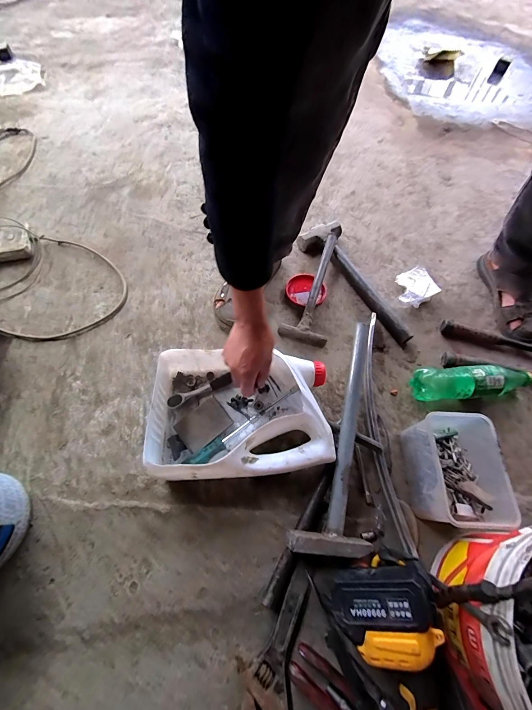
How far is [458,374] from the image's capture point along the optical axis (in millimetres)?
575

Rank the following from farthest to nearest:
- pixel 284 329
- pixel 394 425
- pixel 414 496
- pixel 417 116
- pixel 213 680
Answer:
pixel 417 116, pixel 284 329, pixel 394 425, pixel 414 496, pixel 213 680

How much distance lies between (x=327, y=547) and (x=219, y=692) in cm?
22.6

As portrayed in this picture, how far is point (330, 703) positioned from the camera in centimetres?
39.3

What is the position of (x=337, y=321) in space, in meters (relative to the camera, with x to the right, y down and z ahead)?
(0.160, -0.076, 0.682)

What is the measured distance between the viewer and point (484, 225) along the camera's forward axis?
0.844 metres

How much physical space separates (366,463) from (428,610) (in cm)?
20.9

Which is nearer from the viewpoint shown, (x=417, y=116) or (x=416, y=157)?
(x=416, y=157)

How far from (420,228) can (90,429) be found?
3.065 feet

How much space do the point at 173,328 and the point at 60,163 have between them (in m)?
0.696

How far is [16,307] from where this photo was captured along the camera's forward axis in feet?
2.142

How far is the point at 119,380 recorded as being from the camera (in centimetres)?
58.7

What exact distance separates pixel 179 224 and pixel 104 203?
223 mm

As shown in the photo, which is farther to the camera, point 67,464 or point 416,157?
point 416,157

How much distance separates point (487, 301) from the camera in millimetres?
725

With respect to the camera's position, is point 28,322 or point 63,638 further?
point 28,322

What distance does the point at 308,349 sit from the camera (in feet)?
2.134

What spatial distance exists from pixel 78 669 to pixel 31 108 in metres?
1.510

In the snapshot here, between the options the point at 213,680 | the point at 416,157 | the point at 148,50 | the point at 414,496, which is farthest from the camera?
the point at 148,50

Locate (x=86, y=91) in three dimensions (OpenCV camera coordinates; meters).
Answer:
(-0.649, -0.950, 1.094)

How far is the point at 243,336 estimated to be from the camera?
1.516 ft

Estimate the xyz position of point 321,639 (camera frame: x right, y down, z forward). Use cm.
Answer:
(7.9, 40.2, 42.9)

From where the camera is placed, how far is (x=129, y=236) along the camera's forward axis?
2.527 feet
